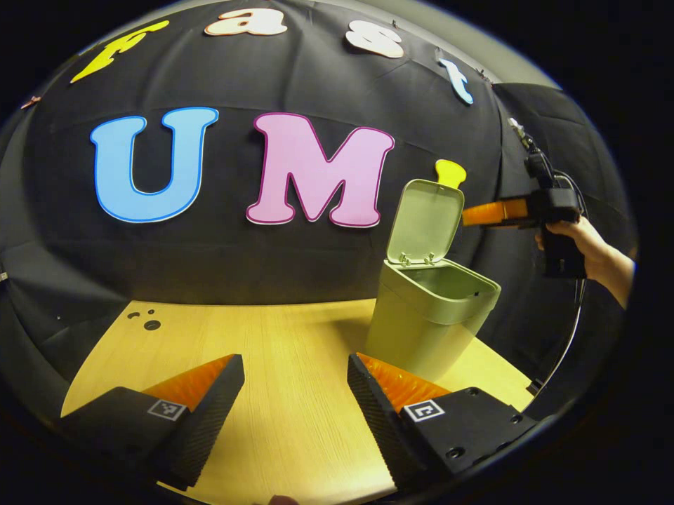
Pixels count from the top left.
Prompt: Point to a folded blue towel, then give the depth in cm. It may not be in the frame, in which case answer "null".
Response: null

Prompt: The pale green bin — depth? It may not be in the frame, in which case answer "null".
Response: 31.6 cm

